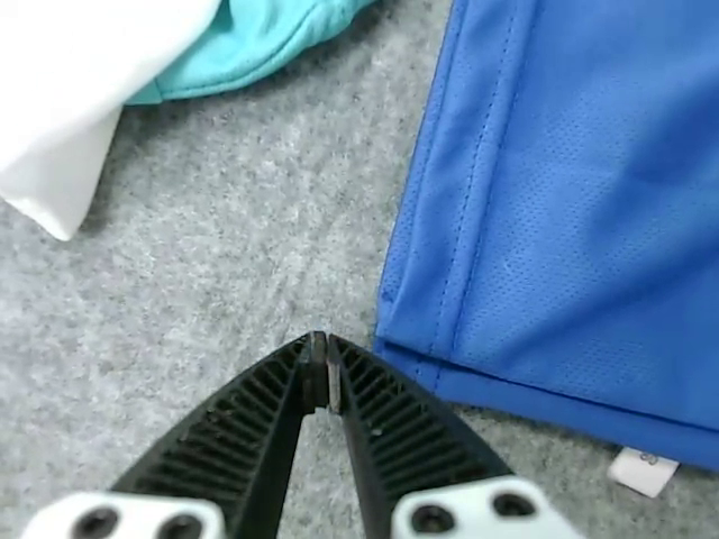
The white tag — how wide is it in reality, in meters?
0.010 meters

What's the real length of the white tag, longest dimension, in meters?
0.015 meters

